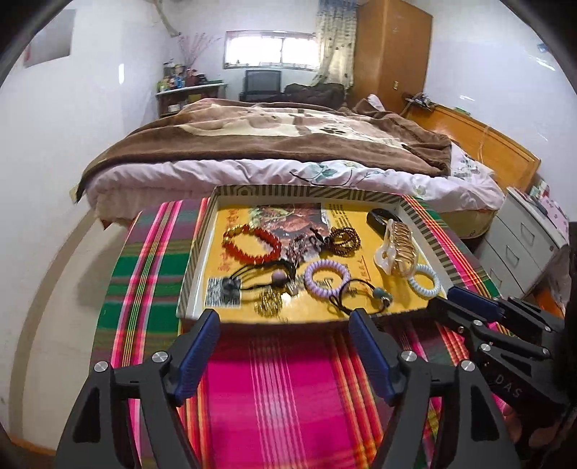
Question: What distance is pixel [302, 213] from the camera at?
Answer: It's roughly 13.3in from the lens.

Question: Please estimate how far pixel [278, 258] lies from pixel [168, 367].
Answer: They're about 7.8in apart.

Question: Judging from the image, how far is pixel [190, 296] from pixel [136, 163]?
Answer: Estimated: 22.6in.

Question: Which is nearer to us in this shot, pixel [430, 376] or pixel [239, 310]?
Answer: Pixel [430, 376] is closer to the camera.

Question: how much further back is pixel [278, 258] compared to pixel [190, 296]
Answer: 2.2in.

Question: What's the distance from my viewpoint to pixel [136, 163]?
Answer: It's roughly 20.5in from the lens.

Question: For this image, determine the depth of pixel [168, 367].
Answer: That's 2.7in.

